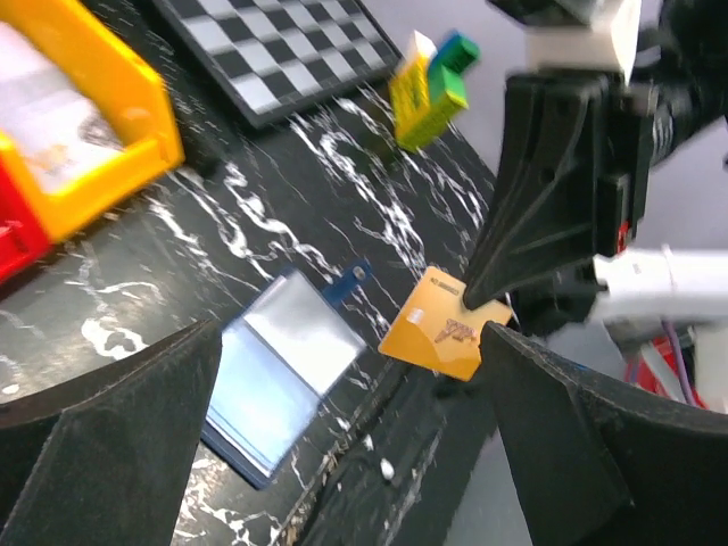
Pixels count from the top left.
The camera depth at the spot at (391, 57) is 619 mm.
From the viewpoint of this photo, the spot at (58, 325) is 291 mm away.
Of the spot at (228, 239) and the spot at (421, 243), the shallower in depth is the spot at (228, 239).
